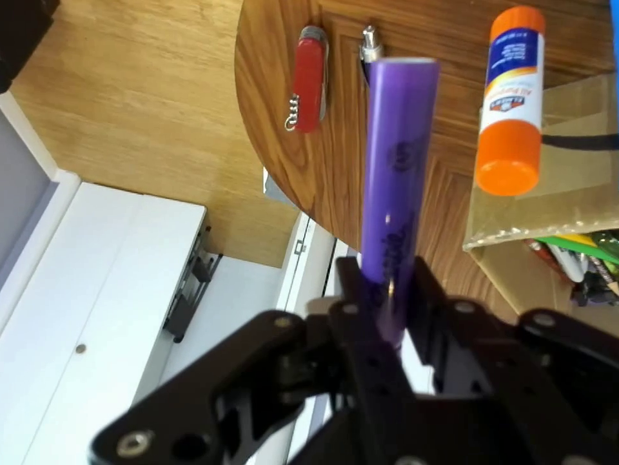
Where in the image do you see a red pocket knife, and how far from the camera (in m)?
(309, 84), 0.320 m

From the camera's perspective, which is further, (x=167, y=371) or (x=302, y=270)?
(x=167, y=371)

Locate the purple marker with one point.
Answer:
(402,155)

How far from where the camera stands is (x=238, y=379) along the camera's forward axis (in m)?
0.098

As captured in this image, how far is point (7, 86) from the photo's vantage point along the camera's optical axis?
1.357m

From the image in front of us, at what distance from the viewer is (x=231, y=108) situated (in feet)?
5.874

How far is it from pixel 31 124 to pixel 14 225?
0.500m

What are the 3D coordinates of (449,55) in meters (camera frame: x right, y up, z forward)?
(0.086, 0.108, 0.293)

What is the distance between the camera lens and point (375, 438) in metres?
0.074

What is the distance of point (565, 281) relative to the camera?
41.3cm

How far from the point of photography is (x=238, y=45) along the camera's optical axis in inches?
12.84

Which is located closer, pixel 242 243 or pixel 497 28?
pixel 497 28

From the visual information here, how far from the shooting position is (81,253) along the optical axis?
2.380 m

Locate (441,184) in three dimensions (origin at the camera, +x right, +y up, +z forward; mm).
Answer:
(112, 41, 406)

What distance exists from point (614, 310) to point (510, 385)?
1.306 feet

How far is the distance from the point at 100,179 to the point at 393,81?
271.9cm

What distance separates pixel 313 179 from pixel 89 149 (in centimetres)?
218.8

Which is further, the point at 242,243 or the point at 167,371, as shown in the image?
the point at 242,243

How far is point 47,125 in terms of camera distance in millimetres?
2214
